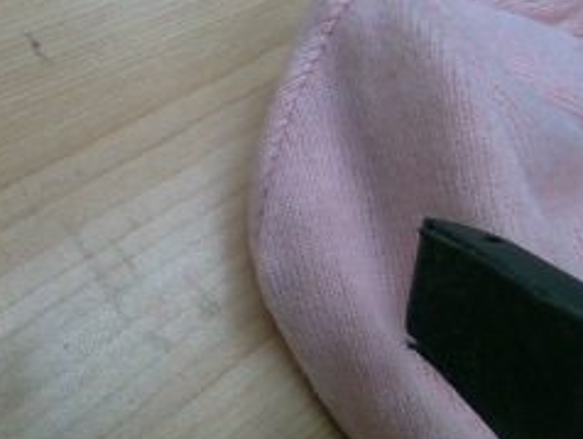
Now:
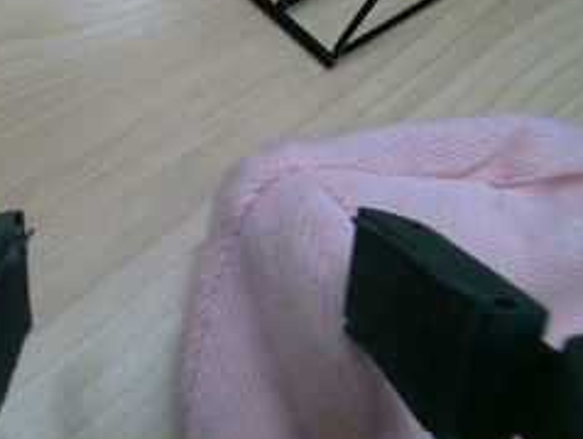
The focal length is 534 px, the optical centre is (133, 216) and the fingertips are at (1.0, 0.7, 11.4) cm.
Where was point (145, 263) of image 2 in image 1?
[216, 91]
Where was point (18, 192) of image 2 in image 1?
[93, 15]
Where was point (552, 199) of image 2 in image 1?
out of view
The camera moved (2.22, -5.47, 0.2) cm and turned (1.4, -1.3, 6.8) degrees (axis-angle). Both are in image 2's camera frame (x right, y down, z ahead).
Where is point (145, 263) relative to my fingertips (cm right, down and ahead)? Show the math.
Match in image 1: (216, 91)
Lens distortion: small
Corrected for the turn = (216, 91) rotated by (-1.4, 1.3, -6.8) degrees = (213, 95)
Shift in y = 95 - 263 = -168 px
Pixels from centre = 95 - 216 = -121 px
Depth = (focal length * move down - pixels from centre * move ahead) / shift = (534 * (-5.47) - (-121) * 0.2) / (-168) = (-2920.98 - (-24.2)) / (-168) = -2896.78 / (-168) = 17.2 cm
Right of the camera = (x - centre x) * depth / focal length = (145 - 133) * 17.2 / 534 = 0.4 cm
Down from the camera = (y - centre y) * depth / focal length = (263 - 216) * 17.2 / 534 = 1.5 cm
Offset = (right, down, depth) - fingertips = (0.4, 1.5, 17.2) - (1.0, 0.7, 11.4) = (-0.6, 0.8, 5.8) cm
If I closed now, would that point be between the fingertips? no
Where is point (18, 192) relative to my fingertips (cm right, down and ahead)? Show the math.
Match in image 1: (93, 15)
Lens distortion: small
Corrected for the turn = (93, 15) rotated by (-1.4, 1.3, -6.8) degrees = (83, 35)
Shift in y = 35 - 192 = -157 px
Pixels from centre = 35 - 216 = -181 px
Depth = (focal length * move down - pixels from centre * move ahead) / shift = (534 * (-5.47) - (-181) * 0.2) / (-157) = (-2920.98 - (-36.2)) / (-157) = -2884.78 / (-157) = 18.4 cm
Right of the camera = (x - centre x) * depth / focal length = (18 - 133) * 18.4 / 534 = -4.0 cm
Down from the camera = (y - centre y) * depth / focal length = (192 - 216) * 18.4 / 534 = -0.8 cm
Offset = (right, down, depth) - fingertips = (-4.0, -0.8, 18.4) - (1.0, 0.7, 11.4) = (-5.0, -1.5, 7.0) cm
If I closed now, would that point be between the fingertips? no
